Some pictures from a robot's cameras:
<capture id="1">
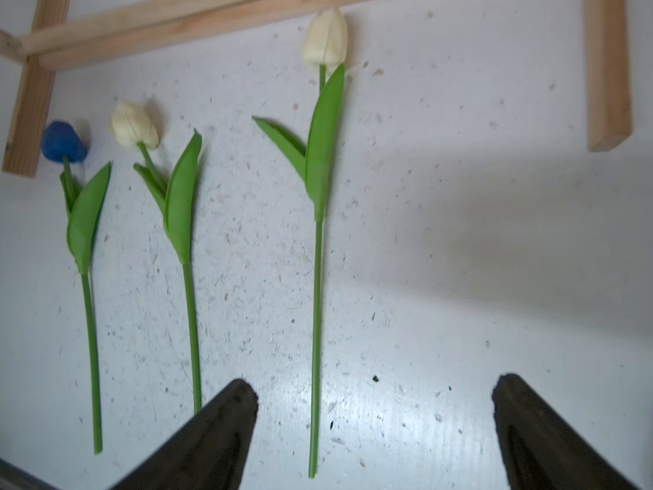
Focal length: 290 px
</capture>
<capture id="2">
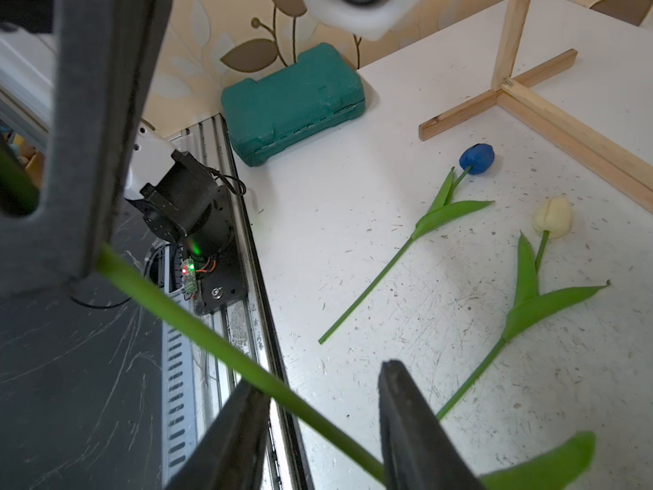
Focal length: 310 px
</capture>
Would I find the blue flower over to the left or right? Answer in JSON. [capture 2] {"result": "right"}
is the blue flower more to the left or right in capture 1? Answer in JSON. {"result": "left"}
